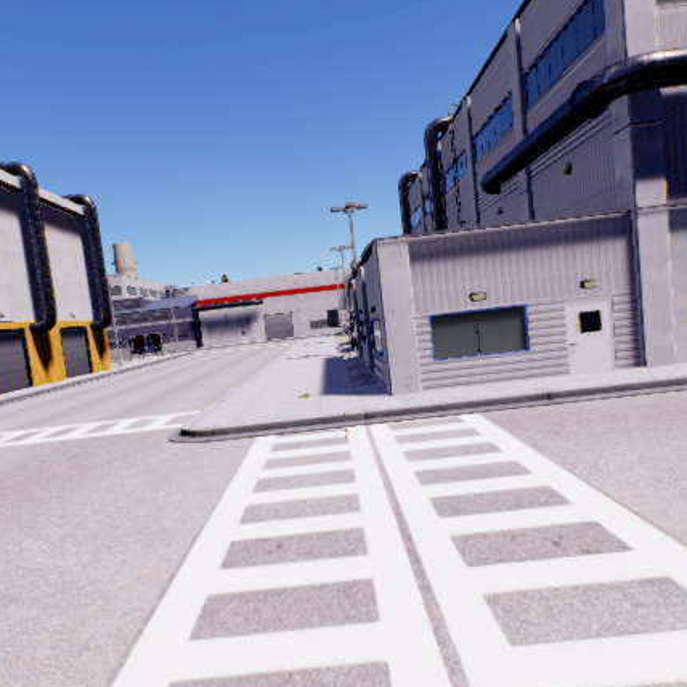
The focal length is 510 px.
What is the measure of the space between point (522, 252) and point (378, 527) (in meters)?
12.0

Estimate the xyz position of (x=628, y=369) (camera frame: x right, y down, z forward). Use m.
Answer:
(8.89, 0.88, 16.54)

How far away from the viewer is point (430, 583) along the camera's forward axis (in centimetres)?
549

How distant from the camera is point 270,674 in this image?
4.24 metres

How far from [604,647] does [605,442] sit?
6.44 metres

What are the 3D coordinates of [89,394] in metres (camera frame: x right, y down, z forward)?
(-15.56, 3.14, 30.49)

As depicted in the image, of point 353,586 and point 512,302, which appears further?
point 512,302

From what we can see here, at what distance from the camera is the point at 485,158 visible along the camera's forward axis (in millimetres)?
30083

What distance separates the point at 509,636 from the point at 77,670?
3.93 m

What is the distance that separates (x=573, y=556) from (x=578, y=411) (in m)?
7.65

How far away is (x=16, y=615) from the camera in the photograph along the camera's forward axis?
556 cm

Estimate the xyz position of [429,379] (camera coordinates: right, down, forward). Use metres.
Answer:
(2.72, 1.20, 16.62)

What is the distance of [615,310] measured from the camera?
1671cm

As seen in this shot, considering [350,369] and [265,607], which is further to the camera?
[350,369]

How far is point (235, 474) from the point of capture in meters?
10.3

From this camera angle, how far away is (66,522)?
8.44 meters

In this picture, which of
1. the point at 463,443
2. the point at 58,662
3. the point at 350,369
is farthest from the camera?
the point at 350,369

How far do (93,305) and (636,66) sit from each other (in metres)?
47.6

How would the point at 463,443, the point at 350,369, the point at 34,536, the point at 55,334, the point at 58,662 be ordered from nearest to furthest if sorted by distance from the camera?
the point at 58,662 < the point at 34,536 < the point at 463,443 < the point at 350,369 < the point at 55,334

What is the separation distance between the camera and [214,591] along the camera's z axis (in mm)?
5712

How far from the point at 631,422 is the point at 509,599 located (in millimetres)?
7663

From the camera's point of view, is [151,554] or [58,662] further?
[151,554]

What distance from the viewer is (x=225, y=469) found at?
423 inches
